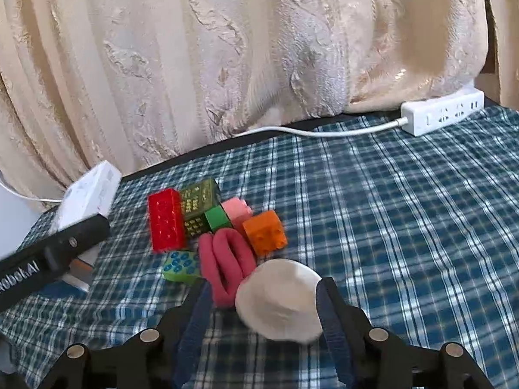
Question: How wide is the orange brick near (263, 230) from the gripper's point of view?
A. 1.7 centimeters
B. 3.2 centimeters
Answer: B

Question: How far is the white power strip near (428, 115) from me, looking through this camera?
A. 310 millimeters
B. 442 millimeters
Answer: A

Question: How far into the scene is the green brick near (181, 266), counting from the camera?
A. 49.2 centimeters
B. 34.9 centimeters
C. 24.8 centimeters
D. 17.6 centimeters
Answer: C

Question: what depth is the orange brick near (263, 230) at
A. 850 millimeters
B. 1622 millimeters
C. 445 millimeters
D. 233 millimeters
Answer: D

